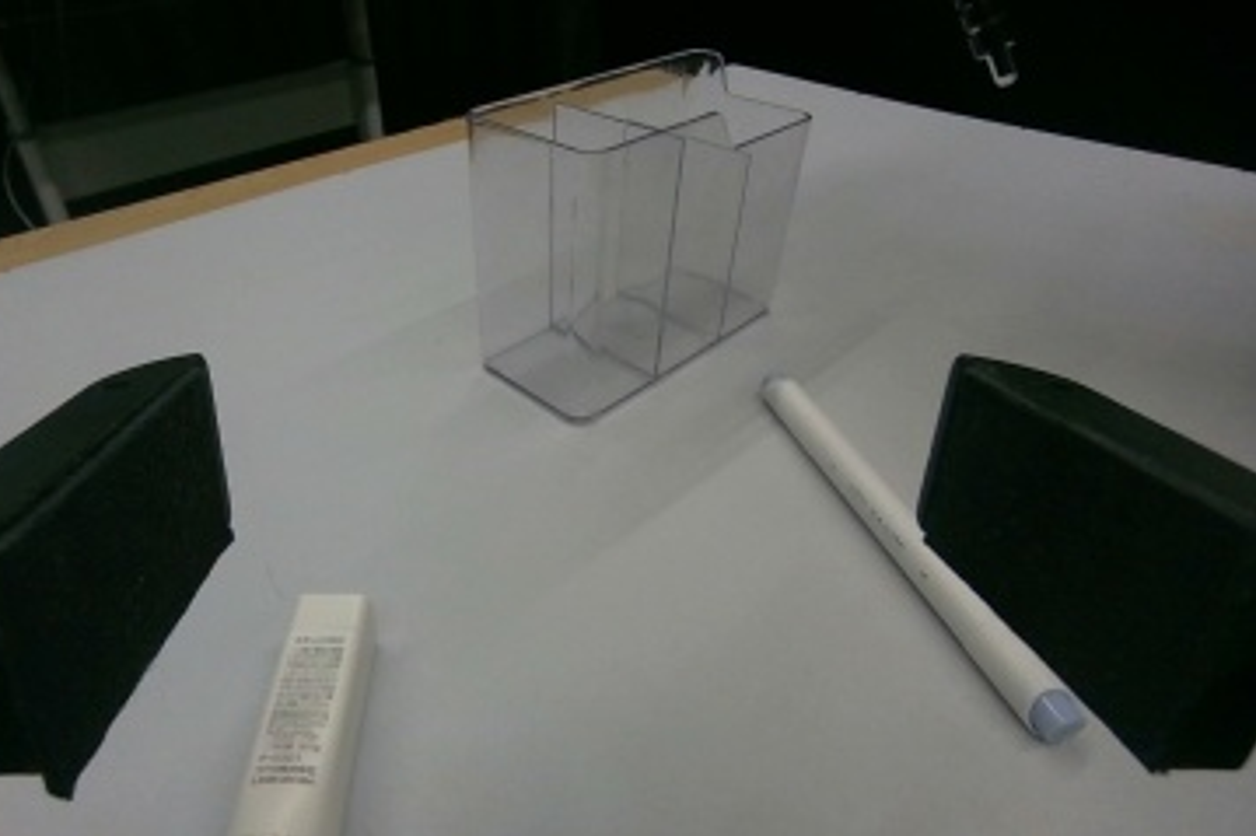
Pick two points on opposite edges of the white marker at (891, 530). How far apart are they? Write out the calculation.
Actual size ≈ 14.3 cm
Edges: (764, 385), (1068, 732)
Size in the image = √((1068 - 764)² + (732 - 385)²) = 461 px
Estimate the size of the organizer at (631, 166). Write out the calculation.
Actual size ≈ 12.5 cm
Edges: (635, 68), (654, 379)
Size in the image = √((654 - 635)² + (379 - 68)²) = 312 px
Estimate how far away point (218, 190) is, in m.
0.528
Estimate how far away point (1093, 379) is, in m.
0.299
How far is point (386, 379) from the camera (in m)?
0.312
